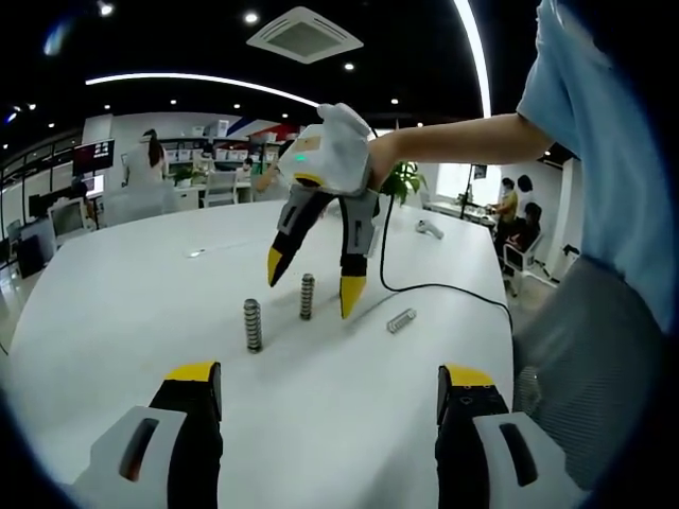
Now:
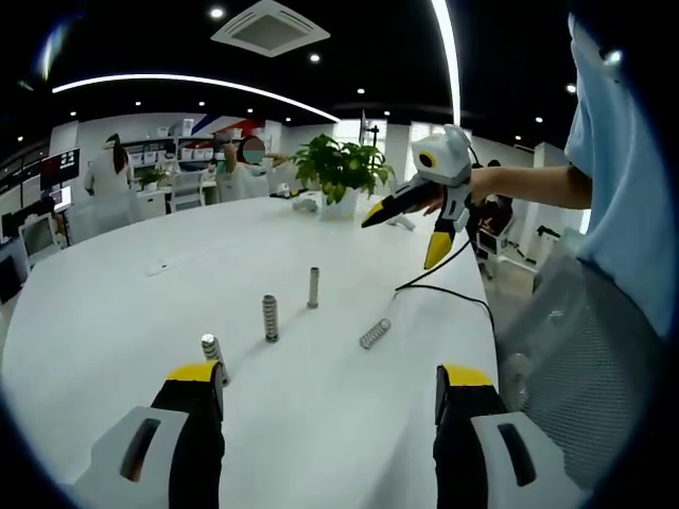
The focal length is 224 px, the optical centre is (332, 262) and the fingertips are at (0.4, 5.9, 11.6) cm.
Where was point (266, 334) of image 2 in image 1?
[301, 312]
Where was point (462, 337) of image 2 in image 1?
[479, 337]
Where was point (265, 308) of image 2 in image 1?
[304, 285]
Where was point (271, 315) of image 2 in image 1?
[308, 293]
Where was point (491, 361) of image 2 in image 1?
[507, 361]
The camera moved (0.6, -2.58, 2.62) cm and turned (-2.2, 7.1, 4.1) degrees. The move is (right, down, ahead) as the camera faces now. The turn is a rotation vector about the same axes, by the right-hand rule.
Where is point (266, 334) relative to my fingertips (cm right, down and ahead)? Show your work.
In image 1: (301, 312)
Lens distortion: too large to triangulate
Estimated depth ≈ 23.4 cm
Right of the camera ≈ -7.4 cm
Down from the camera ≈ 8.1 cm
From the fingertips = (right, down, depth) - fingertips = (-7.4, 8.1, 23.4) - (0.4, 5.9, 11.6) = (-7.8, 2.2, 11.8) cm
Between the fingers? no
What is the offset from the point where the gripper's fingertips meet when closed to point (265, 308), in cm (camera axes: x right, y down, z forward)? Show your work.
In image 1: (304, 285)
Lens distortion: small
With the camera's turn undone = (304, 285) rotated by (2.2, -7.1, -4.1) degrees = (277, 280)
Disparity in y = 280 - 308 = -28 px
Pixels from centre = 280 - 262 = 18 px
Depth = (focal length × move down - pixels from centre × move ahead) / disparity = (224 × (-2.58) - 18 × 2.62) / (-28) = (-577.92 - 47.16) / (-28) = -625.08 / (-28) = 22.3 cm
Right of the camera ≈ -7.0 cm
Down from the camera ≈ 4.7 cm
From the fingertips = (right, down, depth) - fingertips = (-7.0, 4.7, 22.3) - (0.4, 5.9, 11.6) = (-7.4, -1.2, 10.7) cm
Between the fingers? no
